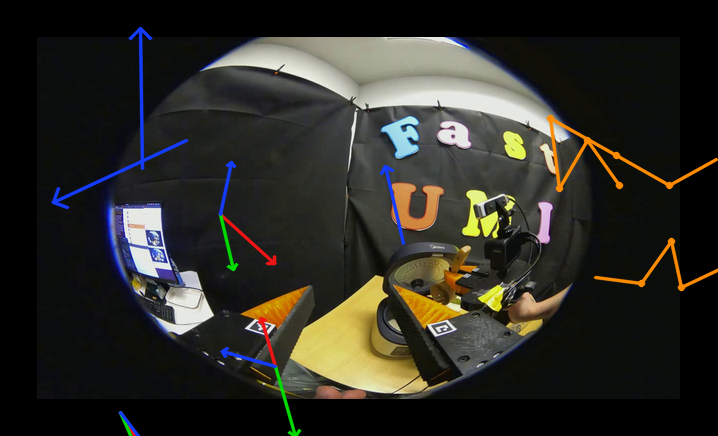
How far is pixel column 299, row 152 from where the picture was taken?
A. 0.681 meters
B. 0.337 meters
A.
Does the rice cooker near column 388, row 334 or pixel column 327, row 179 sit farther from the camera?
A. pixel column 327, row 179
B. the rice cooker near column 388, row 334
A.
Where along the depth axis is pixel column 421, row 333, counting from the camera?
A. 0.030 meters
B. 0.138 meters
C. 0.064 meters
C.
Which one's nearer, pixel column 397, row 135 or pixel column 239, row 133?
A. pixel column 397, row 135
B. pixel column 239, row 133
B.
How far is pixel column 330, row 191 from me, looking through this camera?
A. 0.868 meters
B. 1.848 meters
A.
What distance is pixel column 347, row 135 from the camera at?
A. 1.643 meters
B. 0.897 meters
B.
